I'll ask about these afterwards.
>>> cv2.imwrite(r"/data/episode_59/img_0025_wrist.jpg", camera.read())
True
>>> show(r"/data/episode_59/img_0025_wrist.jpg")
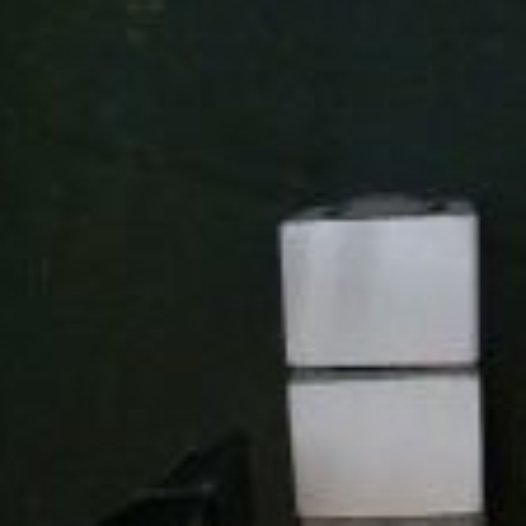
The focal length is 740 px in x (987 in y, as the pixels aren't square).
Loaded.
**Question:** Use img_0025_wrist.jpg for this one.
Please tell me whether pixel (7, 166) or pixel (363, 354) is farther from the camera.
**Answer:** pixel (7, 166)

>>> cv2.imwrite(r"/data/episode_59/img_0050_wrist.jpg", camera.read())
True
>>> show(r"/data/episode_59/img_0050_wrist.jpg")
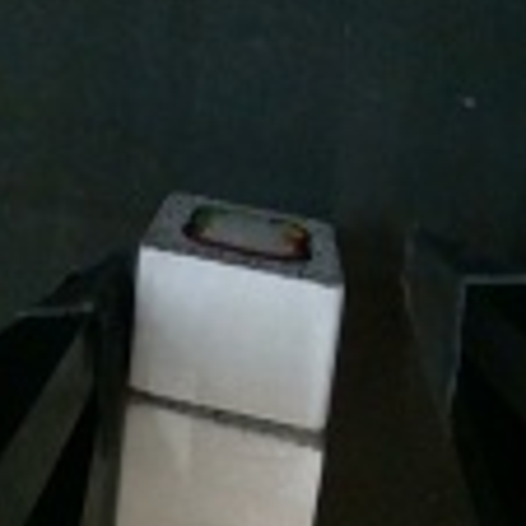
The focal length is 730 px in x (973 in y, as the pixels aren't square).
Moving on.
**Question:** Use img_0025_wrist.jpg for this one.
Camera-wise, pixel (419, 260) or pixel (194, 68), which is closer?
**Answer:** pixel (419, 260)

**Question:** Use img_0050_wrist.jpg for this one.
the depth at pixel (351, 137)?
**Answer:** 0.159 meters

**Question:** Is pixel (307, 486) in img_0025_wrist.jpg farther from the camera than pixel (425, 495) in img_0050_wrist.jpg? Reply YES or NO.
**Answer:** NO

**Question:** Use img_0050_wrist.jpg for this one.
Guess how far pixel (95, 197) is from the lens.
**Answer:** 0.165 meters

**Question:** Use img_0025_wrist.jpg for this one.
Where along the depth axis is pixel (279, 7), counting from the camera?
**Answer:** 0.173 meters

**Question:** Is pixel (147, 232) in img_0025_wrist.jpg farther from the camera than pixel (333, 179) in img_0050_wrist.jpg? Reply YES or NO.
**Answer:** YES

